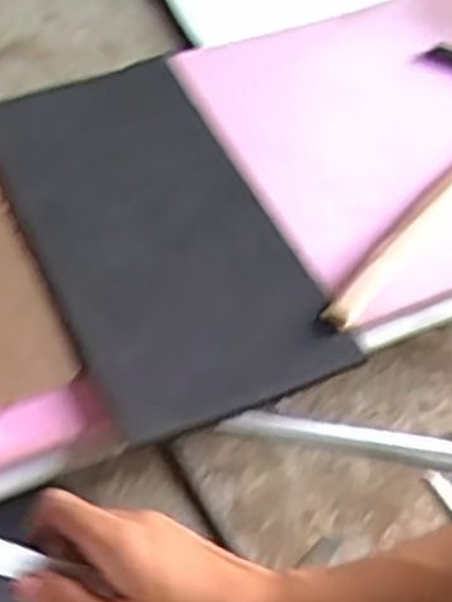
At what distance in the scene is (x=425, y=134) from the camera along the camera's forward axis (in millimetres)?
674

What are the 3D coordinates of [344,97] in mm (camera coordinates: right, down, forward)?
(90, -155, 674)

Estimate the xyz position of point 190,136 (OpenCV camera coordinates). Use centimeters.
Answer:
(-2.5, -11.4, 61.2)

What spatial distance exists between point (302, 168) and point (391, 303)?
0.459 ft

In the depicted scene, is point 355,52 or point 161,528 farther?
point 355,52

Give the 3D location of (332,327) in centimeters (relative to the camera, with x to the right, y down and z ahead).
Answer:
(6.3, 1.5, 53.8)

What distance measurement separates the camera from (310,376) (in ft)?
1.673

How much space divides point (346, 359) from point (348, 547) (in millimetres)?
114

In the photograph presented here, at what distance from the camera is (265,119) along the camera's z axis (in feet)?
2.129

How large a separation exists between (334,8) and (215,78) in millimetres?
358

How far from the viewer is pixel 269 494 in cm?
57.3

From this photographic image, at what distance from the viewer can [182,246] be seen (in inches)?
21.73

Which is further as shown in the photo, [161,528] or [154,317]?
[154,317]

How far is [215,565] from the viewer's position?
1.252 ft

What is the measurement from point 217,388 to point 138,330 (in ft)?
0.199

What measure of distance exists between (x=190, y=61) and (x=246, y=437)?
275 millimetres

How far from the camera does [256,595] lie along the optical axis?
0.368 m

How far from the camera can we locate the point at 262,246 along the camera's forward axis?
567 mm

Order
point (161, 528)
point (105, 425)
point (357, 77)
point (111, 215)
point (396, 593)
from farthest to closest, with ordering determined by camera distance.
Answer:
point (357, 77) → point (111, 215) → point (105, 425) → point (161, 528) → point (396, 593)

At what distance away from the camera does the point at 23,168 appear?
0.574 m

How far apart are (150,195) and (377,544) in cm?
25.2

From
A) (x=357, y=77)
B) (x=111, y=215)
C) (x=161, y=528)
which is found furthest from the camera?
(x=357, y=77)

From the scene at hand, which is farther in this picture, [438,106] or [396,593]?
[438,106]
